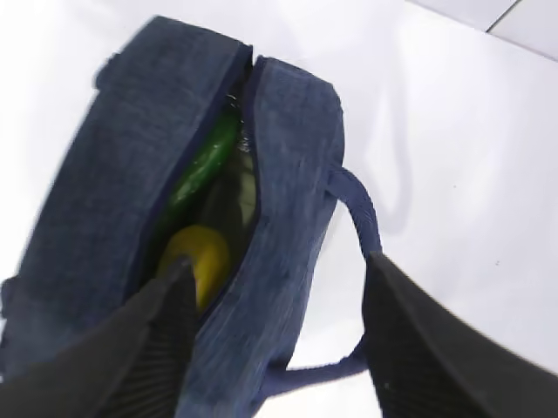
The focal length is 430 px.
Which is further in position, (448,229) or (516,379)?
(448,229)

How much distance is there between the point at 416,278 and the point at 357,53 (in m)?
0.212

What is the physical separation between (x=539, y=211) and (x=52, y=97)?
1.494 ft

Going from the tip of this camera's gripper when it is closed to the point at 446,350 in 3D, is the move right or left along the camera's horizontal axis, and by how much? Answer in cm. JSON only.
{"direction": "right", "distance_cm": 2.9}

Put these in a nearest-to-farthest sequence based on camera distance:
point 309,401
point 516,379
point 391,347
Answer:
point 516,379, point 391,347, point 309,401

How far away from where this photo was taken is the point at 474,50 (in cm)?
39.5

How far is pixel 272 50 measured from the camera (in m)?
0.402

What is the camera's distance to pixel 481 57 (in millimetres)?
394

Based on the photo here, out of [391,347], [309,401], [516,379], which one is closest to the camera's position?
[516,379]

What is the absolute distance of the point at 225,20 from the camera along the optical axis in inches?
16.01

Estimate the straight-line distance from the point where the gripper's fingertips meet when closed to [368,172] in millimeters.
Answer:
283

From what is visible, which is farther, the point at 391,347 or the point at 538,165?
the point at 538,165

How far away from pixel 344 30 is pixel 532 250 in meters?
0.260

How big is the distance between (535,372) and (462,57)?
1.257 ft

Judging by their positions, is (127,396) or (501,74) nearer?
(127,396)

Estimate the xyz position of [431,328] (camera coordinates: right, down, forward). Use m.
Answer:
(0.028, 0.025, 0.080)

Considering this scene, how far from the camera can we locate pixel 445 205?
38.4cm

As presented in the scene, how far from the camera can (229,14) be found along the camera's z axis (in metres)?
0.407

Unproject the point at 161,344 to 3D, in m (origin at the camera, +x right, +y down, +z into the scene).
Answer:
(-0.024, 0.031, 0.088)

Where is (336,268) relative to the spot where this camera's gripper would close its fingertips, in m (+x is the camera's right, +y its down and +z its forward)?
(0.051, 0.042, 0.261)

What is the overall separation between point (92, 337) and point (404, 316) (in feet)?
0.194

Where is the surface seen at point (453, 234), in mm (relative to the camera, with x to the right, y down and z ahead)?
(154, 37, 382)

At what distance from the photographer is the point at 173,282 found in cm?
9.8

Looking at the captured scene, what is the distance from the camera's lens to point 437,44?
0.397 meters

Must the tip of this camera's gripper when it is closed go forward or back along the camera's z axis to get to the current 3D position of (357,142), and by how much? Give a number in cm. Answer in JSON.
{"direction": "forward", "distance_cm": 27.1}

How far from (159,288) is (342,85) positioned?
33.5cm

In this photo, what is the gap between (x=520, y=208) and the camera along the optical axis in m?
0.382
